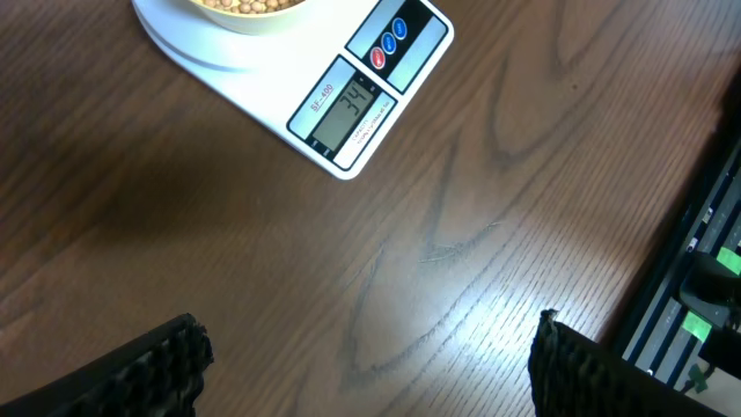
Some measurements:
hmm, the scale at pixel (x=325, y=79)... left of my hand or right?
left
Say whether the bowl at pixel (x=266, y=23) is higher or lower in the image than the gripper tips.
higher
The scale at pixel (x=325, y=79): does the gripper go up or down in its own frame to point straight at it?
up
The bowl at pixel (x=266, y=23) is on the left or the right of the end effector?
left
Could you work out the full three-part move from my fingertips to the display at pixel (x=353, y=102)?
left: 0.014 m, up: 0.020 m, forward: 0.212 m
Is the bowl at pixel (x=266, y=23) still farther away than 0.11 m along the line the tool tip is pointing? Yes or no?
yes
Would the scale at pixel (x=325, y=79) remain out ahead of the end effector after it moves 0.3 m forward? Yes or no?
no
